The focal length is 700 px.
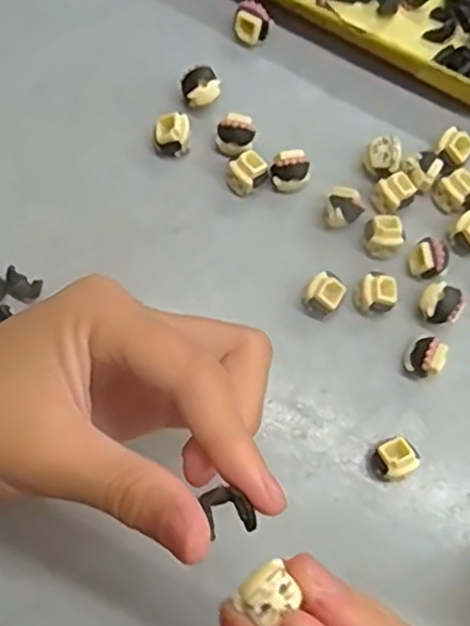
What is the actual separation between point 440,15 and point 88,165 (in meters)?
0.172

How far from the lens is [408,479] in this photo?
0.275m

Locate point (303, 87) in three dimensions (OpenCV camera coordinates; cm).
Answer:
(3.1, -10.0, 32.8)

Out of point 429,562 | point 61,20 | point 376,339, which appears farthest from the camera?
point 61,20

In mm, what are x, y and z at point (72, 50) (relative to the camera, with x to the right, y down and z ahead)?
(-73, -117, 327)

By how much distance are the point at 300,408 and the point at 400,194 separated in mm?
98

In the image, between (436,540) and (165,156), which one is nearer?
(436,540)

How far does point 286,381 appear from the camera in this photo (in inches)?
11.23

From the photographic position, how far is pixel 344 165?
319 millimetres

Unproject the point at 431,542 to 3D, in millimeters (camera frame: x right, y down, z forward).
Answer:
(77, 90, 267)

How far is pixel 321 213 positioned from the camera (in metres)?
0.307

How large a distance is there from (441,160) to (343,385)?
10.4cm

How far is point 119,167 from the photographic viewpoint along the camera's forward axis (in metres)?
0.310

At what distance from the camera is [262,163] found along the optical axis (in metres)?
0.301

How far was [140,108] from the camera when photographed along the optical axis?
31.8cm

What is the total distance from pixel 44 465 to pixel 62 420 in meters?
0.013

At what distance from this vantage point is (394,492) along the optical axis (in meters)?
0.273

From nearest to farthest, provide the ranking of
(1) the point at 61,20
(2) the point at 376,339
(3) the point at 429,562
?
(3) the point at 429,562
(2) the point at 376,339
(1) the point at 61,20

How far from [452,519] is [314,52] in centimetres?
21.4

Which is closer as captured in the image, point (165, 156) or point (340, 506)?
point (340, 506)

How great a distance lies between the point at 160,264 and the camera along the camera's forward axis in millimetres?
299

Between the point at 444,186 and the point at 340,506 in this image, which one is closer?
the point at 340,506

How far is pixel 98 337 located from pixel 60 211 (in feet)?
0.403
